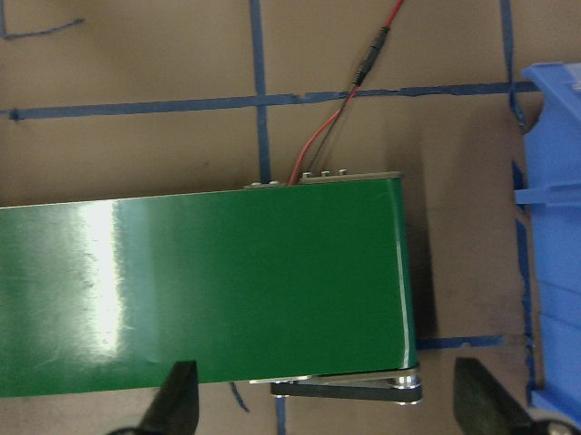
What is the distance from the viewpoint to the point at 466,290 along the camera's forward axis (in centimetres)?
40.0

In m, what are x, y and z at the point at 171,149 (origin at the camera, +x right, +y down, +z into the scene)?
(-0.115, -0.064, 0.401)

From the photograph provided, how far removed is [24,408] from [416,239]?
0.410m

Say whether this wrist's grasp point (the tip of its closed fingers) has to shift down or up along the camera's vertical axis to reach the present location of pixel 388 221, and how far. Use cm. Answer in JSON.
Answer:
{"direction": "up", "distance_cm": 5.4}

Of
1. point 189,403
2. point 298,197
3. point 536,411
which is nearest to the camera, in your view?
point 189,403

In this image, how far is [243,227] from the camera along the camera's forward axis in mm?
333

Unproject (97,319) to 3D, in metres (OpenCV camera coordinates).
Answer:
(-0.154, 0.081, 0.333)

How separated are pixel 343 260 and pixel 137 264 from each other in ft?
0.534

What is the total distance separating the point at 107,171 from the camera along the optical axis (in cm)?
40.2

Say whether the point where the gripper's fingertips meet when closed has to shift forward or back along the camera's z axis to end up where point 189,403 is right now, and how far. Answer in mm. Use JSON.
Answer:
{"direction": "back", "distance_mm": 26}

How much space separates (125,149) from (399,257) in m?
0.271

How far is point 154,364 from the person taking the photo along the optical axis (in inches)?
13.04

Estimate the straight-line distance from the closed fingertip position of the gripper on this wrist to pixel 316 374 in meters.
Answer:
0.183

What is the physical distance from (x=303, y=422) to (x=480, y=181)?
0.285 meters

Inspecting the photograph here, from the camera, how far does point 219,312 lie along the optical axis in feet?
1.093

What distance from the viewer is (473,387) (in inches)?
5.08

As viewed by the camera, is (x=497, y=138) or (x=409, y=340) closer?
(x=409, y=340)

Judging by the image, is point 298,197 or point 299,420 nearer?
point 298,197

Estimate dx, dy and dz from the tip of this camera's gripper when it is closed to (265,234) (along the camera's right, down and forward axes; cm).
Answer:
(-3.3, -4.4, 17.3)

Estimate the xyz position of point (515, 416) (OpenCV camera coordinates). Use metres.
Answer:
(0.058, 0.052, 0.110)

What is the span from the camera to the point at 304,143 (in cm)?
40.0

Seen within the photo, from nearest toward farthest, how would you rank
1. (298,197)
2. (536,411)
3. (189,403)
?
(189,403), (298,197), (536,411)

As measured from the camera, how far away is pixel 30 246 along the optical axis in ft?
1.095

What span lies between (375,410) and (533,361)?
157mm

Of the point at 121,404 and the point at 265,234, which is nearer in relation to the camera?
the point at 265,234

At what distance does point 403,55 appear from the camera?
1.308ft

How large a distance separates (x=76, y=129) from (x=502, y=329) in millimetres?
448
